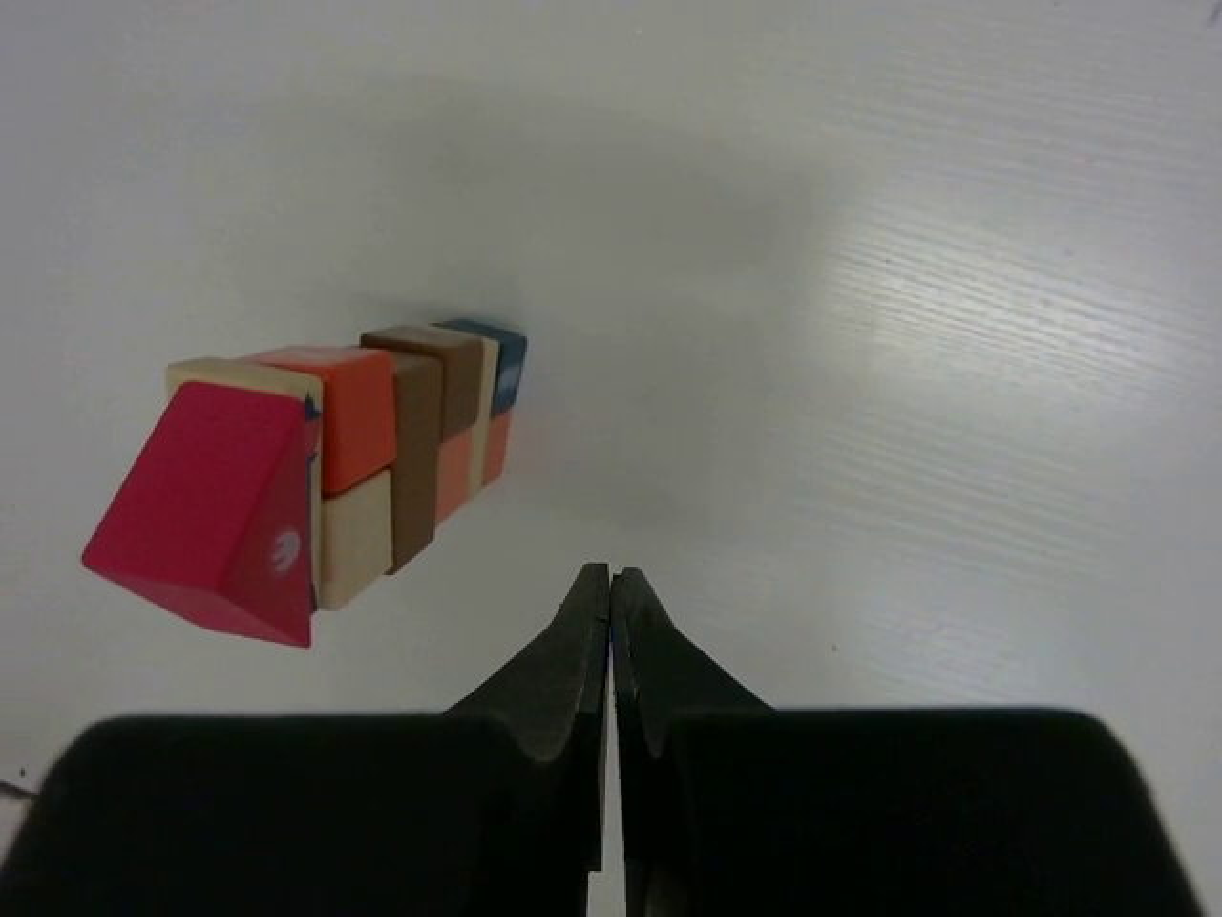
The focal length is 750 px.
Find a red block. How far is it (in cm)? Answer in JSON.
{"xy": [201, 533], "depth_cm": 14.1}
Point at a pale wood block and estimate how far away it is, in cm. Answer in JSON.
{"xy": [358, 530], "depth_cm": 19.1}
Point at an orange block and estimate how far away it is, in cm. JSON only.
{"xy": [455, 449], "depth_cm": 24.7}
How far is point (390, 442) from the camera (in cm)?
19.8
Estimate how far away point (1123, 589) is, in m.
0.275
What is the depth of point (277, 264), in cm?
31.0
